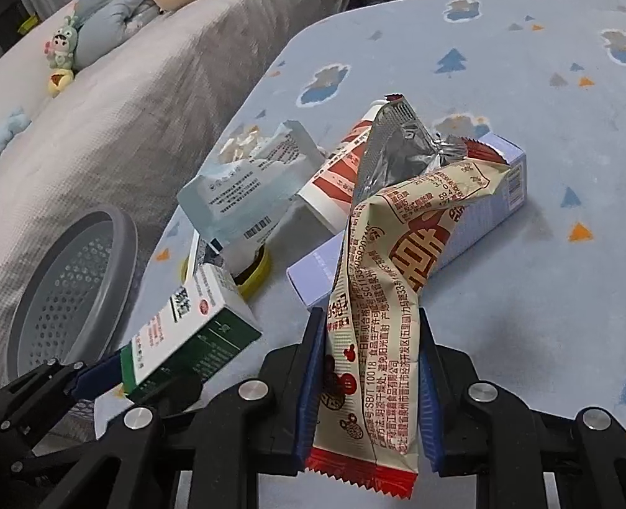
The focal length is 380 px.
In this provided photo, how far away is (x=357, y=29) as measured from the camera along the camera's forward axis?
0.483 meters

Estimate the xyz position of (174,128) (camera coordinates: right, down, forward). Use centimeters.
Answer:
(-27.1, -23.3, 67.1)

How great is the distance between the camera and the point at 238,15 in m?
0.792

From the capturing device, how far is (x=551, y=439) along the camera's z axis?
0.060 meters

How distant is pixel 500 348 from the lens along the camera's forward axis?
17.9 cm

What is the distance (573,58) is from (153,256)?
46.5 cm

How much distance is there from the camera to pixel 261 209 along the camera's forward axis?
0.245m

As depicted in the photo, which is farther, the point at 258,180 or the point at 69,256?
the point at 69,256

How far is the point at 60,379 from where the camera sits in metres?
0.175

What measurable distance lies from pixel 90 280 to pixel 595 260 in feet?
1.927

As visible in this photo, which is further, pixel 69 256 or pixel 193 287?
pixel 69 256

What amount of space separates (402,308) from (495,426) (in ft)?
0.140

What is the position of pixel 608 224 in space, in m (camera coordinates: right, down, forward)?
(0.180, -0.015, 0.182)

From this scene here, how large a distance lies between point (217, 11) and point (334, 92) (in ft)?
1.993

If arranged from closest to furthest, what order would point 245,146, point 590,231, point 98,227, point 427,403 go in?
point 427,403 < point 590,231 < point 245,146 < point 98,227

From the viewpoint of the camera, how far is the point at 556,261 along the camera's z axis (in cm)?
18.8

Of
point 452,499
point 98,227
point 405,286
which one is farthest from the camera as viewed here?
point 98,227

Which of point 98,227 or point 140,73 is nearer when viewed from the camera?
point 98,227

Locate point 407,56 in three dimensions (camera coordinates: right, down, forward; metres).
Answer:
(0.103, -0.224, 0.381)

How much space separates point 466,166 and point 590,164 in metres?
0.181

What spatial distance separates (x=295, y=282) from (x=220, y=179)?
0.084 m

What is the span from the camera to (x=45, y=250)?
48.3 centimetres

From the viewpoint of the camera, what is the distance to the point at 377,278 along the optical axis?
0.101m
